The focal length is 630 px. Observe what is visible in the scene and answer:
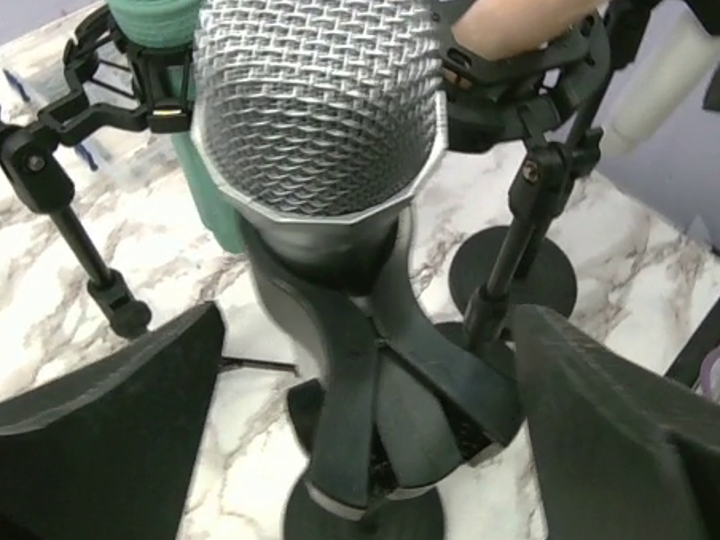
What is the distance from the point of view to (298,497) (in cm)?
43.4

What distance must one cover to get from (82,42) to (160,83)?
4.6cm

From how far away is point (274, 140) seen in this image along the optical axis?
124 mm

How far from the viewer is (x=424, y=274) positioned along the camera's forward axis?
539mm

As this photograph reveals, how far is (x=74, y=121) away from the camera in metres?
0.262

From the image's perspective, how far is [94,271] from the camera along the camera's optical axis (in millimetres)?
329

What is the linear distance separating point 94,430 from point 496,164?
1.844 feet

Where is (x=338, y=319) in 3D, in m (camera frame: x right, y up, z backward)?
(-0.006, -0.014, -0.175)

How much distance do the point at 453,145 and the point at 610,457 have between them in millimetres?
204

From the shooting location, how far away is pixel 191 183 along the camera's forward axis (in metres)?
0.358

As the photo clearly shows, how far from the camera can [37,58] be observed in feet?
2.186

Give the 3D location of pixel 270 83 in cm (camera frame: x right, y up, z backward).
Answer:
(-1.7, 3.5, -11.8)

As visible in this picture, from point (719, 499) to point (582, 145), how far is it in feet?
0.764

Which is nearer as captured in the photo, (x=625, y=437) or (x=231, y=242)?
(x=625, y=437)

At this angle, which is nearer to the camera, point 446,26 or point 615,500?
point 615,500

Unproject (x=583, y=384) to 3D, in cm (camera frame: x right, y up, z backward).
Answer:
(3.4, -1.8, -9.4)

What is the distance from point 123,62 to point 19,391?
0.301 meters

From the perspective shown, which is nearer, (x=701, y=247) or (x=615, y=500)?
(x=615, y=500)

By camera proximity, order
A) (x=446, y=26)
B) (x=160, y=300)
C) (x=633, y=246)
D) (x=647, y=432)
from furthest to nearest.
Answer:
(x=633, y=246)
(x=160, y=300)
(x=446, y=26)
(x=647, y=432)

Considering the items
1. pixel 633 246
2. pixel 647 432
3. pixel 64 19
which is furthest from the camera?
pixel 64 19

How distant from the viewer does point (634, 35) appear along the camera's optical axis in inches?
11.99

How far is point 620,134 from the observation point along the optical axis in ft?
1.210

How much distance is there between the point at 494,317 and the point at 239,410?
214 millimetres
